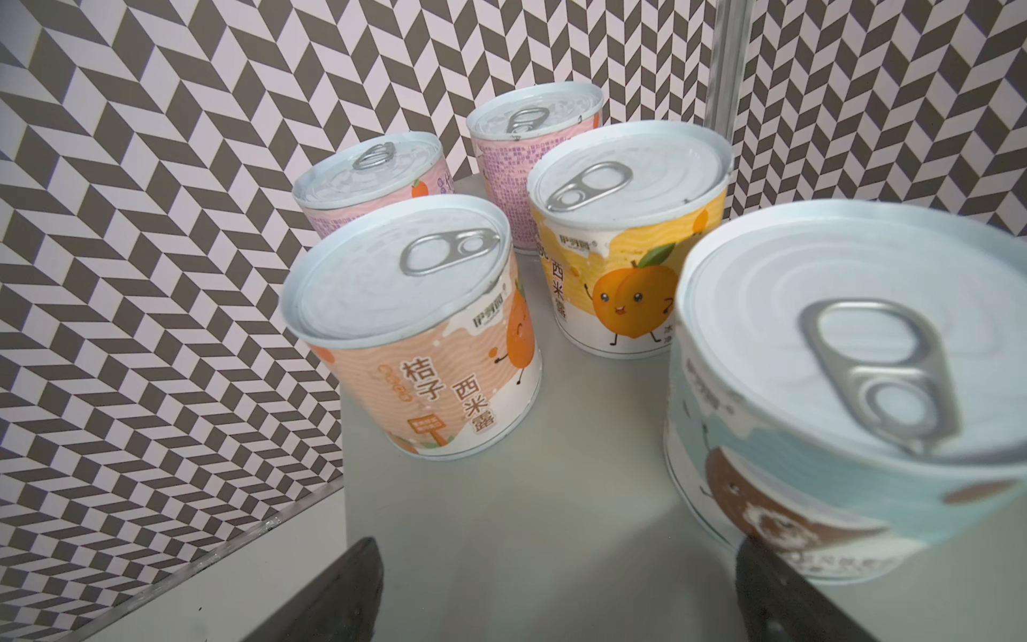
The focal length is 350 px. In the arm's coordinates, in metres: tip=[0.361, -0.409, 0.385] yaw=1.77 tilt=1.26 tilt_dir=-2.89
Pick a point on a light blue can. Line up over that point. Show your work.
Light blue can: at (833, 390)
Spot straight below the gripper: (562, 580)
Offset right in the image ≈ 0.060 m
Offset up in the image ≈ 0.010 m
Image right, in the arm's axes = (cos(yaw), sin(yaw)) = (cos(1.77), sin(1.77)) = (-0.198, 0.980)
Image up, in the arm's axes = (-sin(yaw), cos(yaw)) = (-0.980, -0.198)
Move = offset right × image right + offset up × image up = 0.060 × (-0.198, 0.980) + 0.010 × (-0.980, -0.198) = (-0.022, 0.057) m
New position = tip + move = (0.361, -0.409) + (-0.022, 0.057) = (0.339, -0.352) m
Length of the move = √((-0.022)² + 0.057²) = 0.061 m
Lined up before moving (within 0.02 m)? 0.061 ≥ 0.02, so no
